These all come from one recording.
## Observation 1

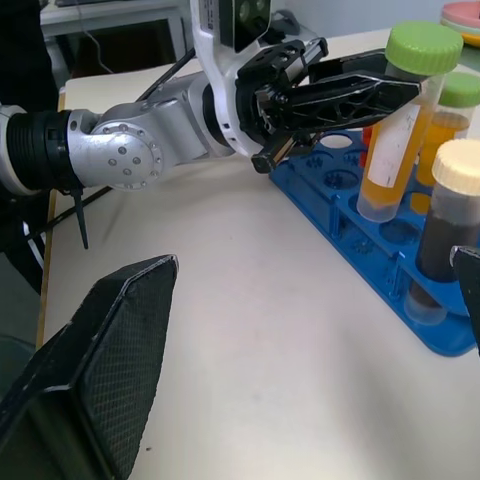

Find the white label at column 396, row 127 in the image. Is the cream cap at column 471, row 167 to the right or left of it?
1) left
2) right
2)
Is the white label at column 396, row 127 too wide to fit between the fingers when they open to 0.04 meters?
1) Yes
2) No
2)
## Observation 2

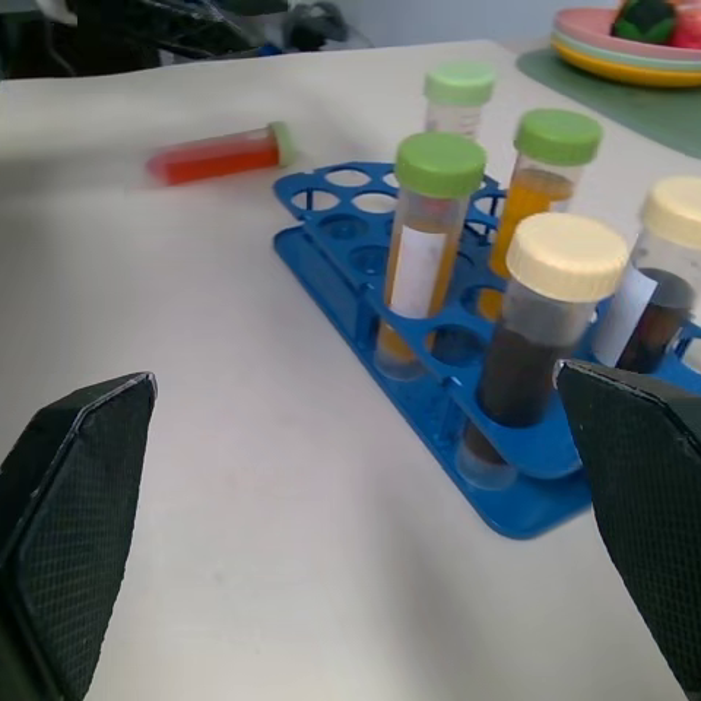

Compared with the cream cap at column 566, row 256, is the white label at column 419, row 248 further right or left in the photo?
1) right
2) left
2)
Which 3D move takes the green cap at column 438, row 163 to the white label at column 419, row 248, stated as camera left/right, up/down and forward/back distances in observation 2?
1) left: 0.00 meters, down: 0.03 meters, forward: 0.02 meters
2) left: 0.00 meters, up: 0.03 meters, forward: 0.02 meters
1)
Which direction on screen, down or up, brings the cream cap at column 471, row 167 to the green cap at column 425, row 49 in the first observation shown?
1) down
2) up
2)
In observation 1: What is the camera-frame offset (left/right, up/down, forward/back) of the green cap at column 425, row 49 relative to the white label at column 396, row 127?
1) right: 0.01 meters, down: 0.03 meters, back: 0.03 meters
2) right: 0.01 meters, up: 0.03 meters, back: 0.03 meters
2)
